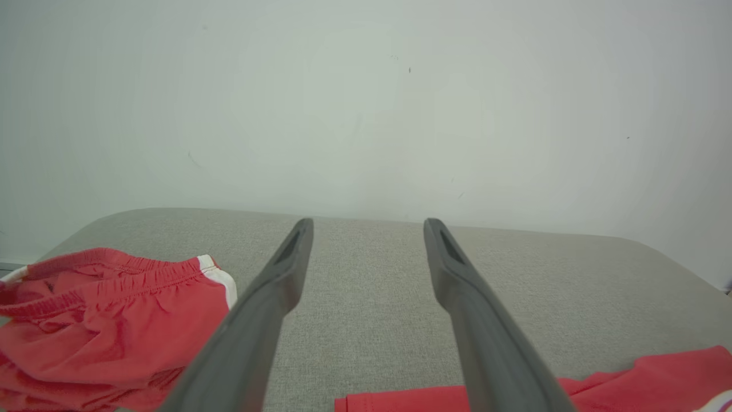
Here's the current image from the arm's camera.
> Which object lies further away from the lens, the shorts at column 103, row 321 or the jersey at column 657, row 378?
The jersey.
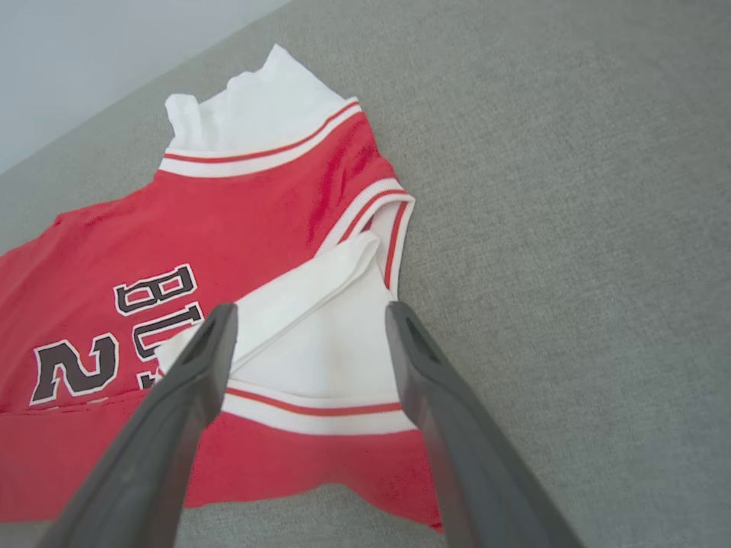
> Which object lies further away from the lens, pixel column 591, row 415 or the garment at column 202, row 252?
The garment at column 202, row 252.
